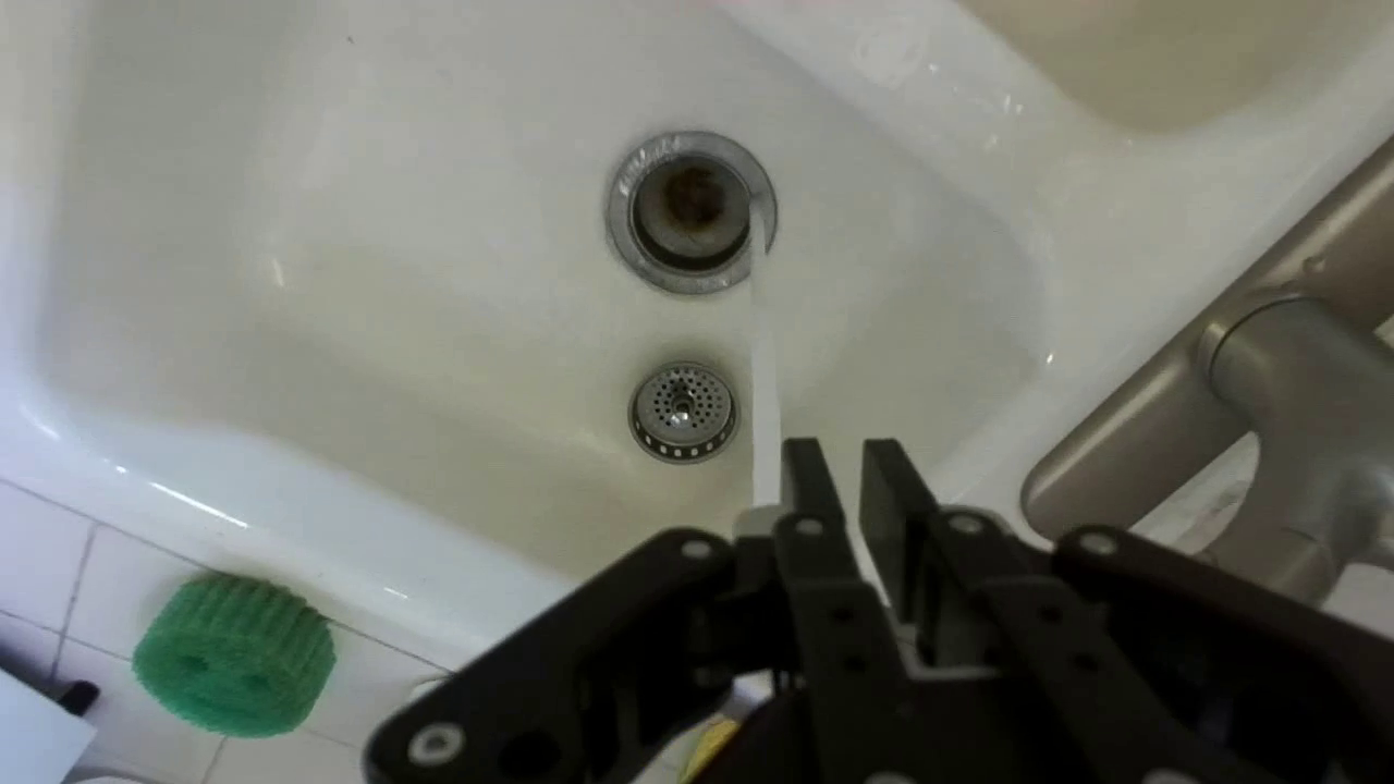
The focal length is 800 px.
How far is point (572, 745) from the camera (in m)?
0.086
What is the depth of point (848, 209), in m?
0.541
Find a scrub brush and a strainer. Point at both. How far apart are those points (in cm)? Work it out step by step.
Scrub brush: pixel (234, 654), depth ≈ 44.0 cm
Strainer: pixel (683, 404), depth ≈ 60.9 cm
Gap across the image ≈ 27.8 cm
Depth gap = 60.9 − 44.0 = 16.9 cm
Straight-line distance = √(gap across the image² + depth gap²) = √(27.8² + 16.9²) = 32.5 cm
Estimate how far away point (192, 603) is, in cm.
44.6
